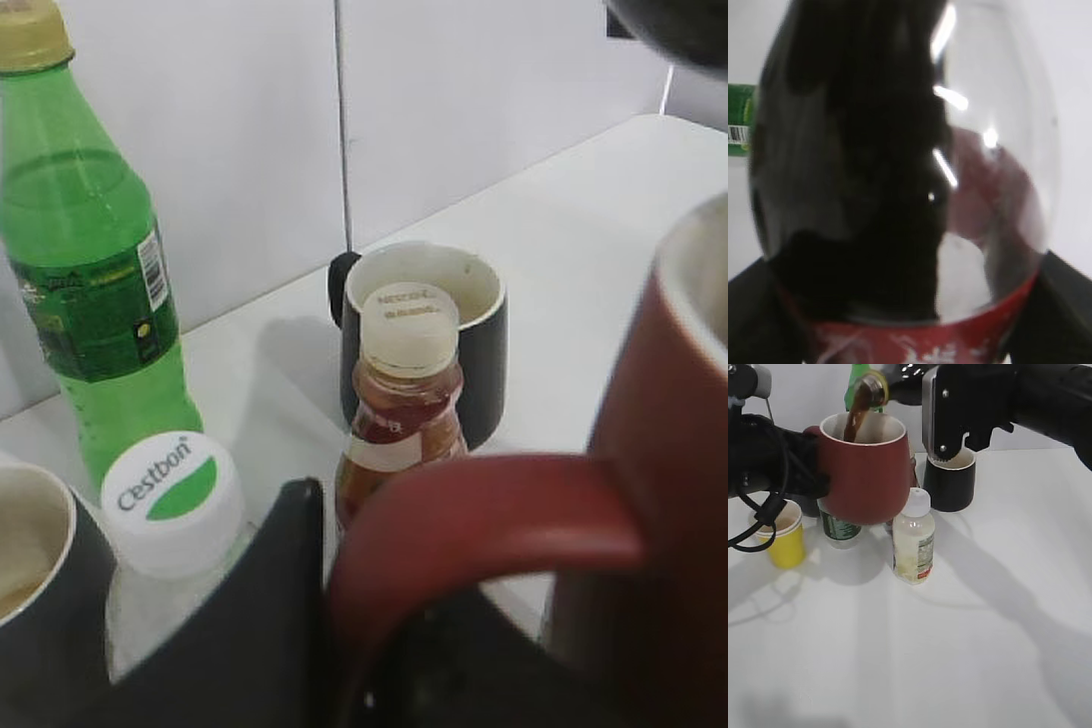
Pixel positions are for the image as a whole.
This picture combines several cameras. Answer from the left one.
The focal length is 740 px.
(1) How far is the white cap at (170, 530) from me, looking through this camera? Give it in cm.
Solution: Roughly 16.7 centimeters.
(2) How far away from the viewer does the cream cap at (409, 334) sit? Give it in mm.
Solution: Roughly 235 millimeters.
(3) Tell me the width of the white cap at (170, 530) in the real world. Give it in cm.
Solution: Roughly 3.1 centimeters.
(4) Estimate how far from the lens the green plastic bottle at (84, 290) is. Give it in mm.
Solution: Roughly 290 millimeters.
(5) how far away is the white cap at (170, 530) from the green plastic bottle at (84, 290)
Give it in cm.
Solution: Roughly 15.0 centimeters.
